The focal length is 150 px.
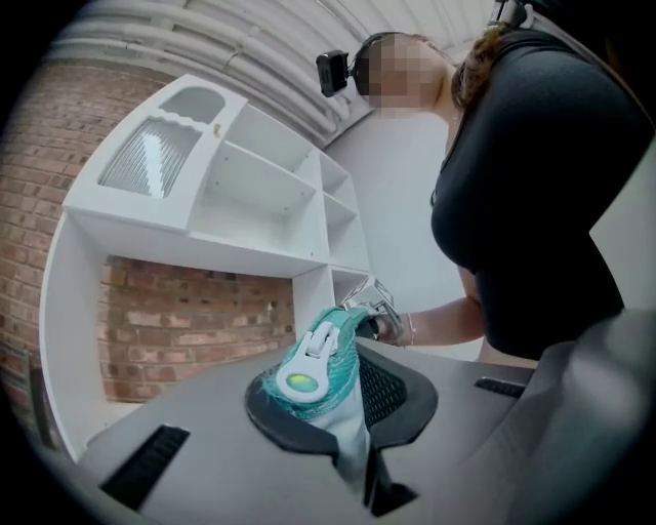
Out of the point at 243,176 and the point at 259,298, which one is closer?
the point at 243,176

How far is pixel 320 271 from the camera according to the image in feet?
1.816

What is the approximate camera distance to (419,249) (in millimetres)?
787

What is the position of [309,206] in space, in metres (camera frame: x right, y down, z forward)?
(-0.098, -0.234, 0.632)

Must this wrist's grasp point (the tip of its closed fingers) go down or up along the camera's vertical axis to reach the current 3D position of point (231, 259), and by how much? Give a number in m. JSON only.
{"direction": "up", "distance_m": 0.059}

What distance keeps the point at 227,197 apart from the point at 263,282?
40.0 cm

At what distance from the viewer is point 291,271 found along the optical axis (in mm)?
570

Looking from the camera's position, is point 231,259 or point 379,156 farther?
point 379,156

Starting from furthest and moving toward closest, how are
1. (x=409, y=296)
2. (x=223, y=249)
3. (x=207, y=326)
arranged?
1. (x=409, y=296)
2. (x=207, y=326)
3. (x=223, y=249)

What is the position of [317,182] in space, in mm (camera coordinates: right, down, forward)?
(-66, -349, 632)

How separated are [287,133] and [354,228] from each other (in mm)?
586

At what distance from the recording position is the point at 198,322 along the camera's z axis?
0.421 meters

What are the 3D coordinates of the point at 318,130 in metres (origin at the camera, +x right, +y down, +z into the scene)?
(-0.123, -1.151, 1.121)

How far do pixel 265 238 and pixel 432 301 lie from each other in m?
0.863

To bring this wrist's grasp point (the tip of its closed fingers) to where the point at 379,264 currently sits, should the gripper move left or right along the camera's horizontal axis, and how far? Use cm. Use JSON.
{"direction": "right", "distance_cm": 28.4}

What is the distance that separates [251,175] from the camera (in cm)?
48.5

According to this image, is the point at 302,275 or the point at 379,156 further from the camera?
the point at 379,156

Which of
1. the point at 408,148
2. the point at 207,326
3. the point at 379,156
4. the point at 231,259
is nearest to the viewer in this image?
the point at 231,259

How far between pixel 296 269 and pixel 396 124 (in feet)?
4.515

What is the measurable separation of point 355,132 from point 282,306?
5.338 feet

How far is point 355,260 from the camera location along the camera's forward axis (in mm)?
787

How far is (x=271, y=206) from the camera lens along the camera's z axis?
2.199 feet

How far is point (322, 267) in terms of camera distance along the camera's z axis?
54.9cm

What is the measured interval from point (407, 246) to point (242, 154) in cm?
87.8

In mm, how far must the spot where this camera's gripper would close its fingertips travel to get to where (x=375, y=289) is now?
135

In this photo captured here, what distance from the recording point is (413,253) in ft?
2.649

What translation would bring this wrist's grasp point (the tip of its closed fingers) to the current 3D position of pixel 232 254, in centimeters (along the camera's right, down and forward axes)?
(-26.6, -7.1, 25.0)
